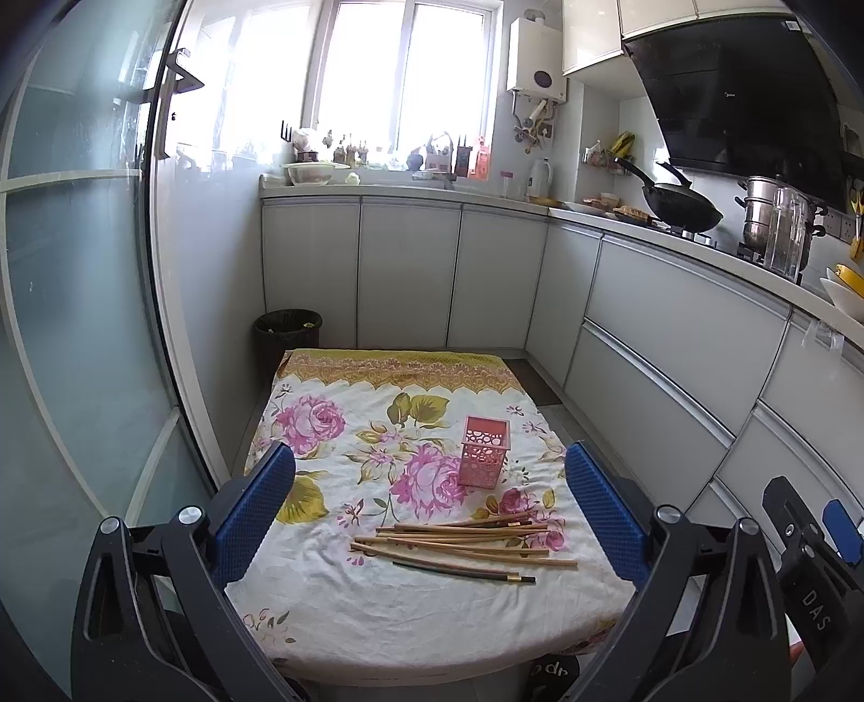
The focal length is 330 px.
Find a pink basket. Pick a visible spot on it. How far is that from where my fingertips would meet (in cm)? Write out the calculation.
Where the fingertips would meet: pixel (431, 440), depth ≈ 13.1 cm
Pink basket: pixel (484, 444), depth ≈ 49.6 cm
Ahead = object depth − fingertip depth = 49.6 − 13.1 = 36.5 cm
Right of the fingertips ≈ 8.1 cm
Down from the fingertips ≈ 10.6 cm
Total distance = √(ahead² + right² + down²) = √(36.5² + 8.1² + 10.6²) = 38.9 cm
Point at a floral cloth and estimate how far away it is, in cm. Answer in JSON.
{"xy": [331, 613], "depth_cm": 30.4}
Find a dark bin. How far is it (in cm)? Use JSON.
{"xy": [298, 335], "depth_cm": 105.9}
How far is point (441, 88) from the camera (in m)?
1.525
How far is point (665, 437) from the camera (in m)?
0.746
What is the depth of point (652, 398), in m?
0.809
